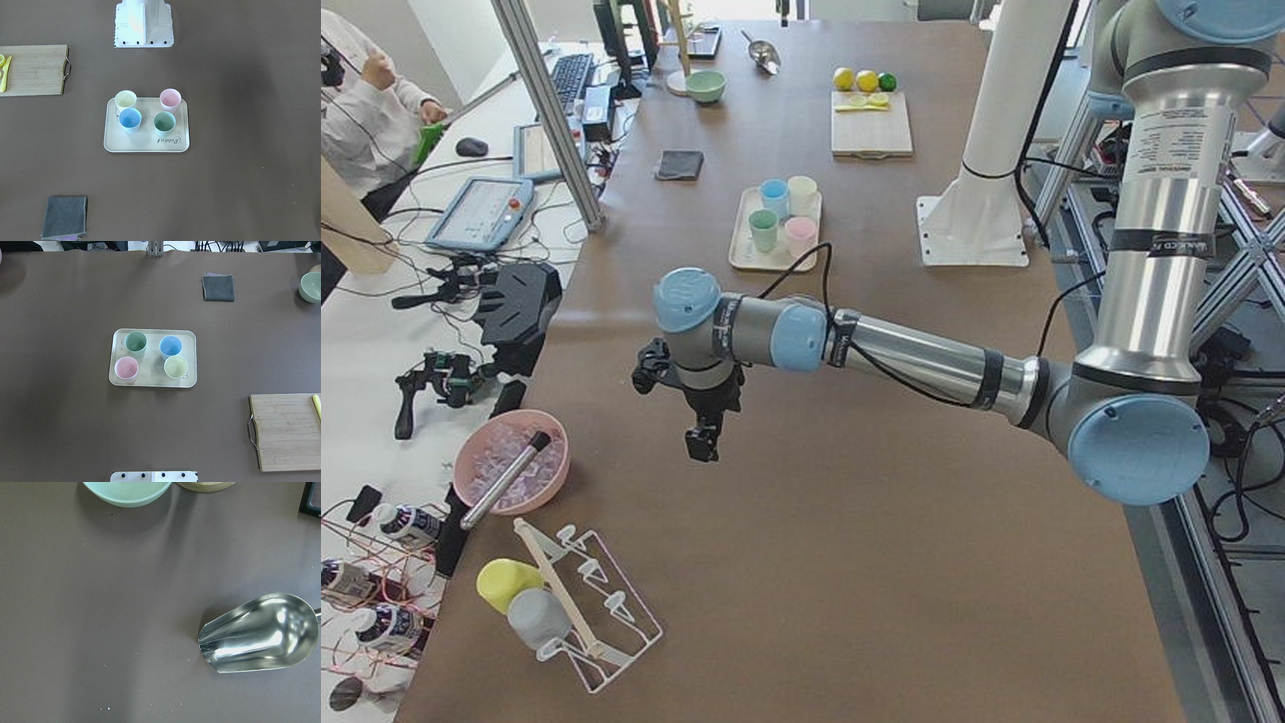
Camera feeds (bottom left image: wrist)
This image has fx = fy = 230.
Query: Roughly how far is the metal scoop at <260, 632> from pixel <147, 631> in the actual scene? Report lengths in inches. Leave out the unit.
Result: 6.1
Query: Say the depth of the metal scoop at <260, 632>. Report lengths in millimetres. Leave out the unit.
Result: 313
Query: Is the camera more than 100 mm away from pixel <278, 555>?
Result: yes
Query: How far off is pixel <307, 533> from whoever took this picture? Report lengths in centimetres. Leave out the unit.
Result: 33.5
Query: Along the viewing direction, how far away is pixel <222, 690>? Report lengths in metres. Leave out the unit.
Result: 0.330
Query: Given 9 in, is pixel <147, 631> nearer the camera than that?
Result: no
